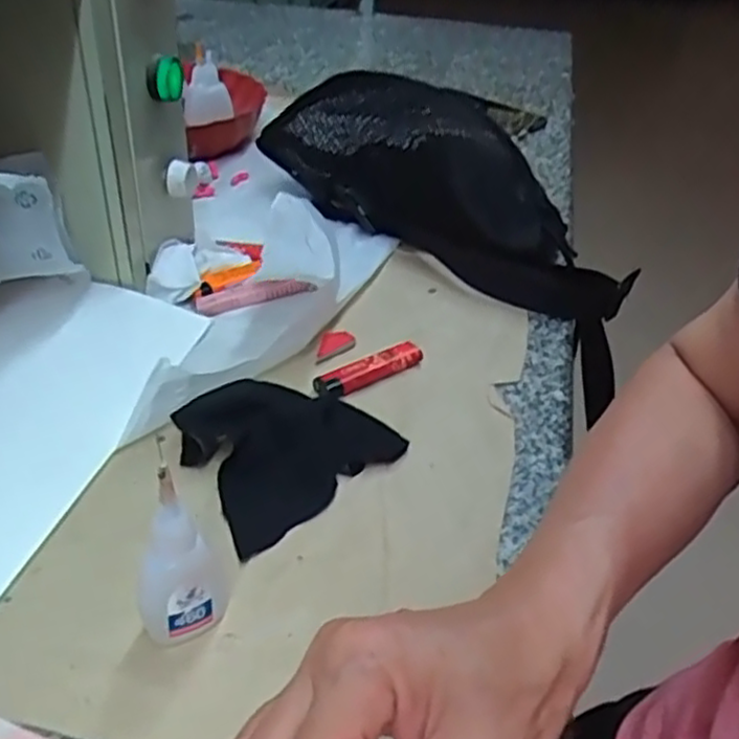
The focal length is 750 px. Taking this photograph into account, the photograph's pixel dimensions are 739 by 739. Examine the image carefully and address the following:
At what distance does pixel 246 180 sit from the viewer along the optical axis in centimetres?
73.1

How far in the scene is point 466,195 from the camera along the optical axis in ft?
2.04

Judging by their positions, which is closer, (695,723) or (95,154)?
(695,723)

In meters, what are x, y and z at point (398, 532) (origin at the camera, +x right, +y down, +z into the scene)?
(0.015, 0.083, 0.382)

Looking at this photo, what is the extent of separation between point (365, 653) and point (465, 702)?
31mm

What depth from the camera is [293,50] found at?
1143mm

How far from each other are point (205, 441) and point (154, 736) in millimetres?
151

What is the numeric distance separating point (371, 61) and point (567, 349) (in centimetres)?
89.7

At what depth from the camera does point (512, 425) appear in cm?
45.1

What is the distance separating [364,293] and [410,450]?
177 millimetres

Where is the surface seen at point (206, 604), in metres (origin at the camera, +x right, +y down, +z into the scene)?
(-0.069, 0.100, 0.320)

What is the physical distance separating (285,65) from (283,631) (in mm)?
942

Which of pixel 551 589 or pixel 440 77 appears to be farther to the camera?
pixel 440 77

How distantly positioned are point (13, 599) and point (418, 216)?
42.1 centimetres

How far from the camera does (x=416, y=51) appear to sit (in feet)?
3.76

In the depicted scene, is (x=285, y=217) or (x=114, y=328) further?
(x=285, y=217)

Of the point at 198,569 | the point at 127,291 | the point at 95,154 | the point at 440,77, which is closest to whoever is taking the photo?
the point at 198,569

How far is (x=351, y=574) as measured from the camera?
0.36 meters

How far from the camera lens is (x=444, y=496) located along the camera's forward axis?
40.4 centimetres

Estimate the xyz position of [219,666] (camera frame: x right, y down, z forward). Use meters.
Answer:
(-0.063, 0.125, 0.317)

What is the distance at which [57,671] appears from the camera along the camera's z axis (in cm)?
31.1

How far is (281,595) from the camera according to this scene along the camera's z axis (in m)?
0.35

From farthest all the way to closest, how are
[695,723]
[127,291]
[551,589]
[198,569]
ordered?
[127,291] > [695,723] > [198,569] > [551,589]
